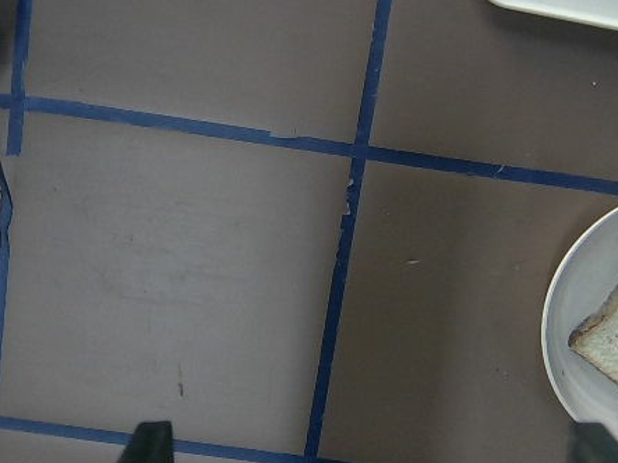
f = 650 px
Input: How far off is the surface at x=83, y=248 from whoever took this picture?
A. 467mm B. 215mm C. 317mm D. 687mm
Output: A. 467mm
Input: How far off is the surface at x=561, y=248 from whoever took this picture?
A. 761mm B. 470mm C. 290mm D. 179mm
Output: B. 470mm
Input: What distance is there between the surface at x=57, y=285 and the surface at x=83, y=248?
A. 33mm B. 71mm
Output: A. 33mm
Input: From where this photo was taken, how far away is the surface at x=523, y=207?
A. 463mm B. 212mm
Output: A. 463mm
Input: Report the point-to-point distance between the surface at x=80, y=38 and the surface at x=190, y=161.
A. 75mm B. 112mm
Output: B. 112mm
Input: 250mm: is the surface at x=57, y=285 farther than that from the camera?
A. No B. Yes
Output: B. Yes
Input: the depth at the surface at x=80, y=38?
A. 441mm B. 703mm
Output: A. 441mm
Input: How much is the distance from the surface at x=525, y=403 to the surface at x=561, y=248?
A. 121mm B. 72mm
Output: A. 121mm
